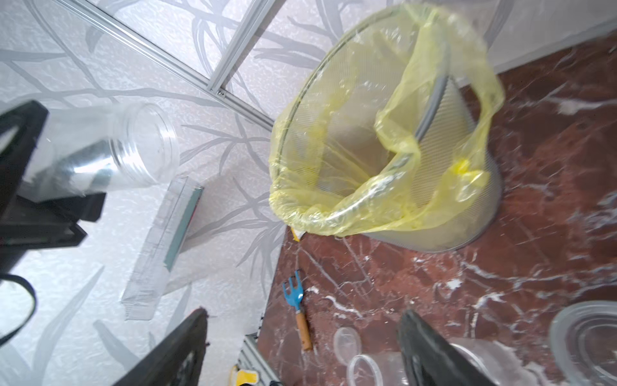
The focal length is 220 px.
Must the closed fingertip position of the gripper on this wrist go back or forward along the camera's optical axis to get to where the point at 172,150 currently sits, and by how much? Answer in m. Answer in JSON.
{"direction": "forward", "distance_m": 0.096}

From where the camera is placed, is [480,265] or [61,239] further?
[480,265]

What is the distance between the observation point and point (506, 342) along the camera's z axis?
291 mm

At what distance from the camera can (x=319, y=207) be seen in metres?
0.245

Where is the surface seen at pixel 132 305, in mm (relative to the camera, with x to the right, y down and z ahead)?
(-457, 280, 586)

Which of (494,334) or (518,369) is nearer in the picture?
(518,369)

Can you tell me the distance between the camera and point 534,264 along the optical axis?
0.294m

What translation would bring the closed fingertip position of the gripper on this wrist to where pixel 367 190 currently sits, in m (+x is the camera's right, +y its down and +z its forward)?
(0.057, -0.054, 0.094)

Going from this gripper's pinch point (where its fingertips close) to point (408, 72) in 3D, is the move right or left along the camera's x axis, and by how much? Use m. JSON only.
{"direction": "right", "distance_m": 0.089}

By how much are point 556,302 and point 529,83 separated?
1.048 feet

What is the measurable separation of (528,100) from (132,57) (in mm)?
925

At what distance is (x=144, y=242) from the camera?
24.74 inches

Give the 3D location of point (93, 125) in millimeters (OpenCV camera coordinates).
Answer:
(-163, -51, 170)

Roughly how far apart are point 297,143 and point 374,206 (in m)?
0.228

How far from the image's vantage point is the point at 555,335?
0.665ft

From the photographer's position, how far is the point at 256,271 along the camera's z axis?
826 millimetres

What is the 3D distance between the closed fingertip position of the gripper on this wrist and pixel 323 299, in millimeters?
512

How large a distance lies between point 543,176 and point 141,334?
3.125 ft

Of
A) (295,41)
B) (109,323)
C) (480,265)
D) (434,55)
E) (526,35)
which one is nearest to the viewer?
(434,55)

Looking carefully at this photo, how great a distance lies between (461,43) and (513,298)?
320 mm

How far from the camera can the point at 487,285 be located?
1.061ft

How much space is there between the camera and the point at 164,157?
0.184 meters

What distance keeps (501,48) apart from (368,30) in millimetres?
300

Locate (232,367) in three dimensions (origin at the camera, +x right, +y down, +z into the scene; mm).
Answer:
(-244, 569, 766)

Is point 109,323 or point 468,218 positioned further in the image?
point 109,323

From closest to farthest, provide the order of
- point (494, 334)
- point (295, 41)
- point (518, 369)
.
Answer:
point (518, 369) → point (494, 334) → point (295, 41)

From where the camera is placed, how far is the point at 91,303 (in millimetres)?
561
